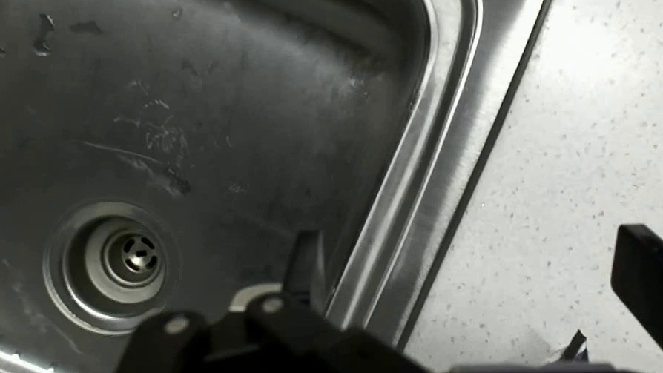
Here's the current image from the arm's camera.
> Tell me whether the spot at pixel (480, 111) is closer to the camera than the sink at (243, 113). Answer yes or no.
Yes.
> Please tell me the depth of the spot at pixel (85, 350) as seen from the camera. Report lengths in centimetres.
The camera is 47.6 cm from the spot at pixel (85, 350).
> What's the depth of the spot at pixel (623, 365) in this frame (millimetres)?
Somewhere near 311 mm.
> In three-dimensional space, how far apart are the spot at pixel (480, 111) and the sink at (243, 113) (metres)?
It's about 0.211 m.
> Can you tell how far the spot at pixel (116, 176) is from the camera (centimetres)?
Estimated at 46.2 cm.
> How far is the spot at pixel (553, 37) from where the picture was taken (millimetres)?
295 mm from the camera.
